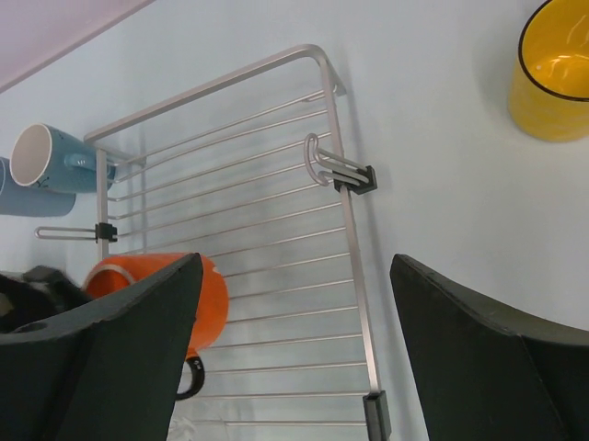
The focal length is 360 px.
### What depth would a depth sensor at the camera report for the spot at x=78, y=259 in centimeters? Roughly is fine.
approximately 52cm

### How far apart are the spot at x=117, y=278 and the spot at x=427, y=327 in real space, point to point in centimeters? Roughly is fine.
approximately 23cm

### Need to know if the spot at x=175, y=192 is further from the camera than the spot at x=427, y=327. Write 1 for yes and 0 for no.
1

